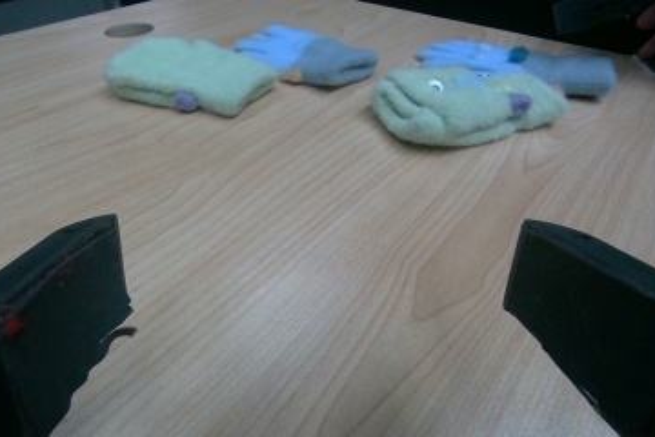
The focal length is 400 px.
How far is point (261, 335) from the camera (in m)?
0.14
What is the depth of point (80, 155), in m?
0.23
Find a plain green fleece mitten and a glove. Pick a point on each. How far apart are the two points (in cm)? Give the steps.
Plain green fleece mitten: pixel (182, 75), depth ≈ 27.0 cm
Glove: pixel (312, 59), depth ≈ 30.3 cm
Difference across the image ≈ 9.4 cm
Depth difference = 30.3 - 27.0 = 3.3 cm
Straight-line distance = √(difference across the image² + depth difference²) = √(9.4² + 3.3²) = 10.0 cm
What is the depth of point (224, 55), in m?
0.29
